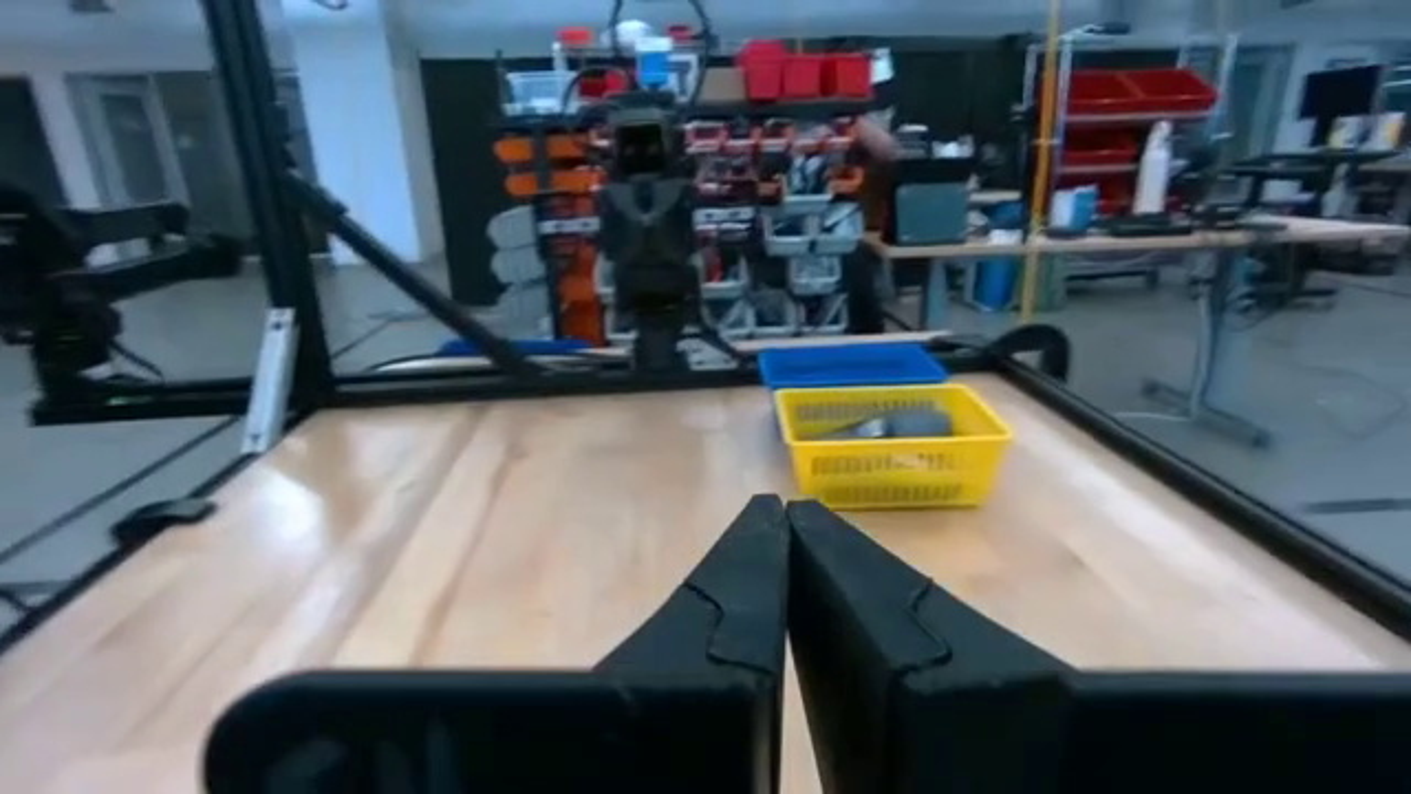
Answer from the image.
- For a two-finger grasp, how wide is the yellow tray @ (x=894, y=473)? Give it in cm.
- I'd say 13.6 cm.
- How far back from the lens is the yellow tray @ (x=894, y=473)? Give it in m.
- Somewhere near 0.466 m.
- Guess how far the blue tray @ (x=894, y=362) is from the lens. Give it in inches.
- It's about 25.1 in away.
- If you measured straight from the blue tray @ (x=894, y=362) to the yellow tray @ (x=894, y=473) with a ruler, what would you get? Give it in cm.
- About 19.4 cm apart.
